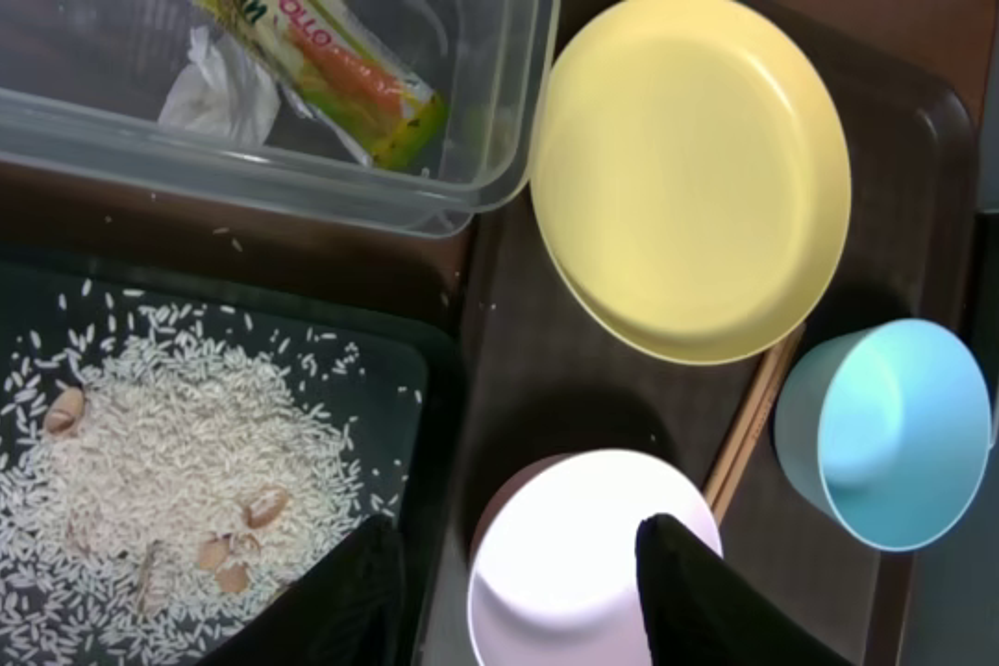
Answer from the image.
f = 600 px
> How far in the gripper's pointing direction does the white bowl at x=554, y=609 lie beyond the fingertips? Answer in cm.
13.6 centimetres
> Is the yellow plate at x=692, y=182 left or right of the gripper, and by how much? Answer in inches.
right: 3.7 inches
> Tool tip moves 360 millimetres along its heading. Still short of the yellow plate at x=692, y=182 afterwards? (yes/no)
no
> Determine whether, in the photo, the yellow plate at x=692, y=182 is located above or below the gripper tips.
above
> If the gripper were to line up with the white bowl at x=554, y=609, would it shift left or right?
right
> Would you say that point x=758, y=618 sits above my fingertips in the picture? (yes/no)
no
